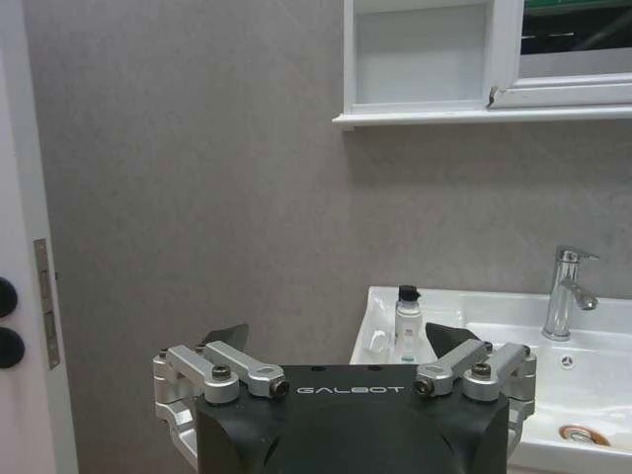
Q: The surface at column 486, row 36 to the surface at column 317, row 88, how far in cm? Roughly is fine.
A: 37 centimeters
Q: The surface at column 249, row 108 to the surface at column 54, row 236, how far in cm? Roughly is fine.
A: 70 centimeters
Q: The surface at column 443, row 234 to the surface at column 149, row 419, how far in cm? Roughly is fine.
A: 101 centimeters
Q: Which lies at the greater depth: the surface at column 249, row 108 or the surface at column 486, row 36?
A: the surface at column 249, row 108
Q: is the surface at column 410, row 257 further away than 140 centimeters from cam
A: no
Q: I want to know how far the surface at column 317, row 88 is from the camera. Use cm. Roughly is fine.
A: 90 centimeters
